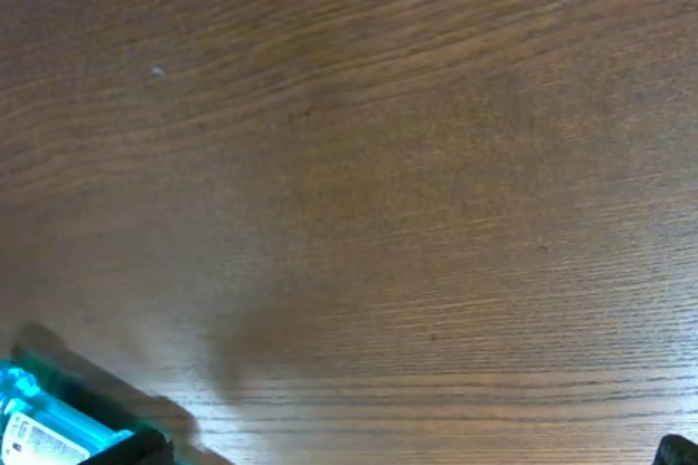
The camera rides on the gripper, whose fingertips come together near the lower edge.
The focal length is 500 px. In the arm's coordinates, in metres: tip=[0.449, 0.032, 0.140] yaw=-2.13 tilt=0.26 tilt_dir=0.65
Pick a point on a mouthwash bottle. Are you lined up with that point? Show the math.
Mouthwash bottle: at (23, 431)
Where the gripper would land: (488, 250)
Gap right in the image ~ -0.278 m
Gap up in the image ~ -0.129 m
Image right, in the arm's axes = (cos(yaw), sin(yaw)) = (cos(-2.13), sin(-2.13)) = (-0.531, -0.848)
Image up, in the arm's axes = (-sin(yaw), cos(yaw)) = (0.848, -0.531)
Move = gap right * image right + gap up * image up = -0.278 * (-0.531, -0.848) + (-0.129) * (0.848, -0.531) = (0.038, 0.304) m
Goal = tip + move = (0.449, 0.032) + (0.038, 0.304) = (0.487, 0.336) m
Length of the move = sqrt(0.038**2 + 0.304**2) = 0.306 m
Lined up (within 0.02 m)? 0.306 >= 0.02, so no
